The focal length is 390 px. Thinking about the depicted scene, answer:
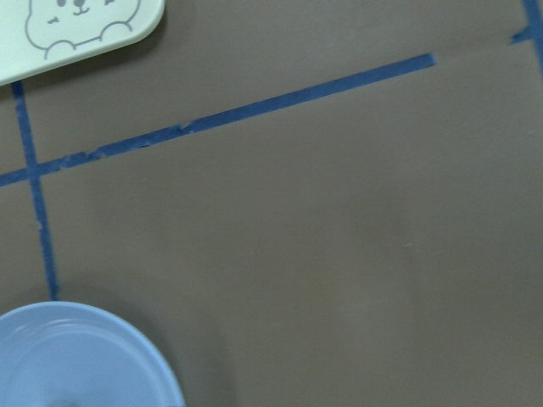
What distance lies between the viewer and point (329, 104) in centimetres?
29.0

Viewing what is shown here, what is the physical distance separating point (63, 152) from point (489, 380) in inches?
14.20

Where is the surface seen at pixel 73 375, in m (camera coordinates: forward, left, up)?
(0.301, 0.153, -0.133)

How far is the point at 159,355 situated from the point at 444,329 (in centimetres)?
20.1

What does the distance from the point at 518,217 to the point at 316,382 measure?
0.183 metres

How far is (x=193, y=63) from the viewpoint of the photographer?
0.305m

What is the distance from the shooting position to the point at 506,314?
0.882 feet

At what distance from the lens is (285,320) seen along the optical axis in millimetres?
288

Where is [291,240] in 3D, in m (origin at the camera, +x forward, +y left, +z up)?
(0.290, -0.014, -0.028)

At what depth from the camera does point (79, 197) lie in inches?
12.32

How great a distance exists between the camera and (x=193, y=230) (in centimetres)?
29.9

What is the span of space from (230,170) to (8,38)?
0.214m

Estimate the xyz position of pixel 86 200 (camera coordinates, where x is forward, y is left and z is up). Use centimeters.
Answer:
(31.2, 14.8, 0.1)

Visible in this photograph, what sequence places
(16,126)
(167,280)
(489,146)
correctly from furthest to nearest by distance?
(16,126)
(167,280)
(489,146)

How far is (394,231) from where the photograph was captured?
0.921ft

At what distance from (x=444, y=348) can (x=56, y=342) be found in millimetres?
288

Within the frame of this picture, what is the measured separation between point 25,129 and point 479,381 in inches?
15.54

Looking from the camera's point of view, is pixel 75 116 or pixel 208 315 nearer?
pixel 208 315

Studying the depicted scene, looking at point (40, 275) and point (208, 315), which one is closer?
point (208, 315)

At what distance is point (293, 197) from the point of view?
0.954 feet

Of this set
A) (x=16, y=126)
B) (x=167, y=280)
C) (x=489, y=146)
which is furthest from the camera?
(x=16, y=126)

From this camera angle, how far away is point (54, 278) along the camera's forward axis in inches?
12.31
